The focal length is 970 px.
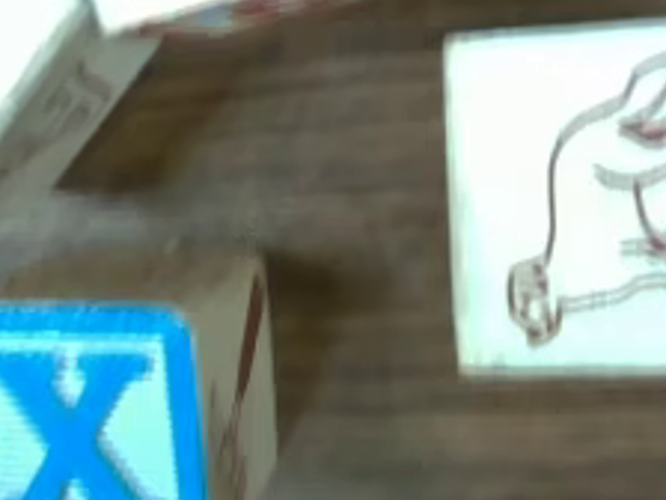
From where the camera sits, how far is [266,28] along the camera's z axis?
0.378 ft

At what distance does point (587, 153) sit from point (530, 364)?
0.063 feet

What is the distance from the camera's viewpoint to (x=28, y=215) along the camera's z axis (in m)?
0.12

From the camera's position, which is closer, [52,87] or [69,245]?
[52,87]

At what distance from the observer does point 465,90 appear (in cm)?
8.3

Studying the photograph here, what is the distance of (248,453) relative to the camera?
0.11 metres

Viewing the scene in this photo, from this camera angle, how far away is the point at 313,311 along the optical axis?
121 mm

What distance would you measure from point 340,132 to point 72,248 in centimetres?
3.8

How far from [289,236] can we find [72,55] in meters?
0.04

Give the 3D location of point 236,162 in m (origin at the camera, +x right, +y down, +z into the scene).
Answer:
(-0.012, -0.011, 0.119)

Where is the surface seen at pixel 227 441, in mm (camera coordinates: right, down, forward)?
(-11, 20, 100)

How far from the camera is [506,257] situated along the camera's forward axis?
85mm

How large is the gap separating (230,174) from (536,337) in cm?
4.8

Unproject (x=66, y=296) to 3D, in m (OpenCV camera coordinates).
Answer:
(-0.027, 0.005, 0.098)

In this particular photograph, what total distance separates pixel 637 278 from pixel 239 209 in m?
0.05

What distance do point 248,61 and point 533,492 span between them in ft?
0.21

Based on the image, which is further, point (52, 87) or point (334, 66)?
point (334, 66)

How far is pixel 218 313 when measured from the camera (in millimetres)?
99

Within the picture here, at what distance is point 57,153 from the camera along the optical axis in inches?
4.43

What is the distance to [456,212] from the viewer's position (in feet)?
0.28
